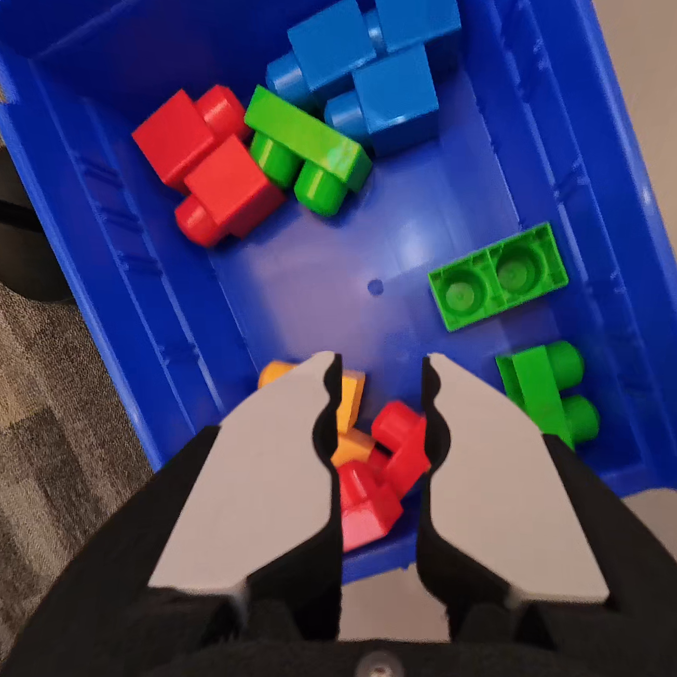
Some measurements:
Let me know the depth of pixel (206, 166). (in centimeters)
About 24.8 centimeters.

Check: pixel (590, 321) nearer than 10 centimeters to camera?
No.

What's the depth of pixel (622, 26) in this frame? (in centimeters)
About 23.2 centimeters.

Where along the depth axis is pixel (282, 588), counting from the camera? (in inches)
About 2.5 inches.

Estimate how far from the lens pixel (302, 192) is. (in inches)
About 9.5 inches.

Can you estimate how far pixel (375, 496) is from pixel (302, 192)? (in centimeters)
About 16.7 centimeters.

